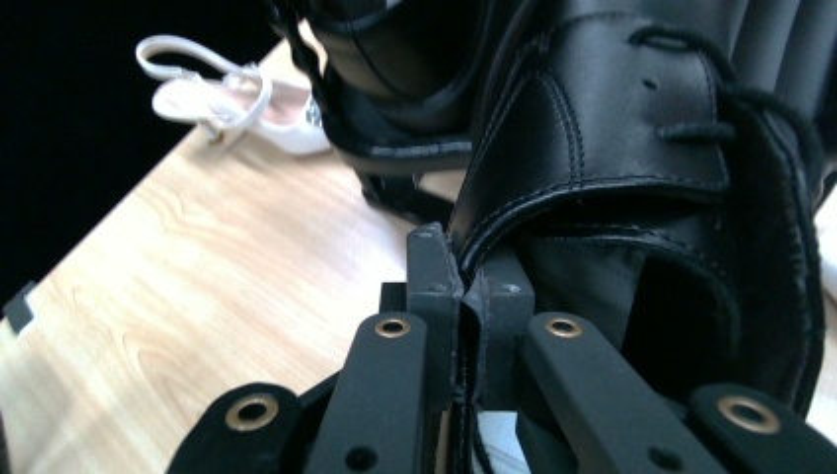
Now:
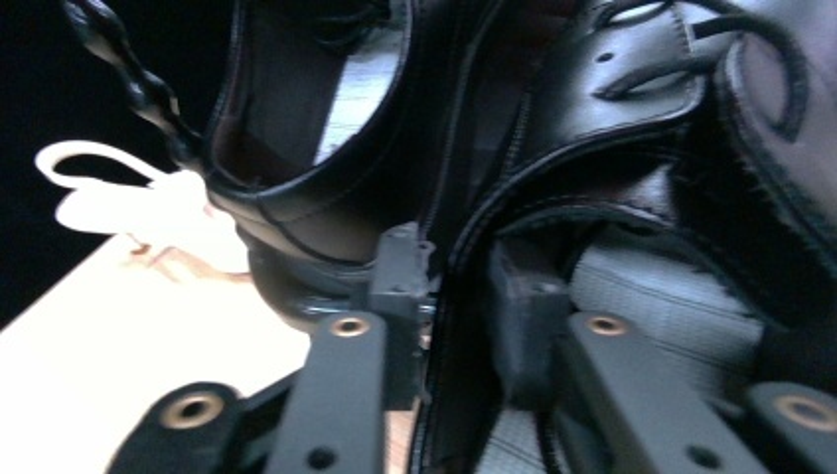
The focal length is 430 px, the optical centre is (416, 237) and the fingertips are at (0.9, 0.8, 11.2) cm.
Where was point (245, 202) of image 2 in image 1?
[340, 38]
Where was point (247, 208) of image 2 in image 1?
[344, 39]
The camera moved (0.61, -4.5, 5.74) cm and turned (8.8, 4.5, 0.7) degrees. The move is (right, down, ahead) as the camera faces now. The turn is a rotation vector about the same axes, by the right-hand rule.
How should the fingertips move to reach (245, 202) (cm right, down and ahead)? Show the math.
In image 1: (340, 38)
Lens distortion: small
Corrected for the turn = (340, 38) rotated by (-8.8, -4.5, -0.7) degrees = (308, 112)
Parallax in y = 112 - 202 = -90 px
Pixels from centre = 112 - 237 = -125 px
Depth = (focal length * move down - pixels from centre * move ahead) / parallax = (430 * (-4.5) - (-125) * 5.74) / (-90) = (-1935 - (-717.5)) / (-90) = -1217.5 / (-90) = 13.5 cm
Right of the camera = (x - centre x) * depth / focal length = (245 - 416) * 13.5 / 430 = -5.4 cm
Down from the camera = (y - centre y) * depth / focal length = (202 - 237) * 13.5 / 430 = -1.1 cm
From the fingertips = (right, down, depth) - fingertips = (-5.4, -1.1, 13.5) - (0.9, 0.8, 11.2) = (-6.3, -1.9, 2.3) cm
Between the fingers? no
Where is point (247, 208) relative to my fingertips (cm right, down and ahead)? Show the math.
In image 1: (344, 39)
Lens distortion: small
Corrected for the turn = (344, 39) rotated by (-8.8, -4.5, -0.7) degrees = (312, 113)
Parallax in y = 113 - 208 = -95 px
Pixels from centre = 113 - 237 = -124 px
Depth = (focal length * move down - pixels from centre * move ahead) / parallax = (430 * (-4.5) - (-124) * 5.74) / (-95) = (-1935 - (-711.76)) / (-95) = -1223.24 / (-95) = 12.9 cm
Right of the camera = (x - centre x) * depth / focal length = (247 - 416) * 12.9 / 430 = -5.1 cm
Down from the camera = (y - centre y) * depth / focal length = (208 - 237) * 12.9 / 430 = -0.9 cm
From the fingertips = (right, down, depth) - fingertips = (-5.1, -0.9, 12.9) - (0.9, 0.8, 11.2) = (-6.0, -1.7, 1.7) cm
Between the fingers? no
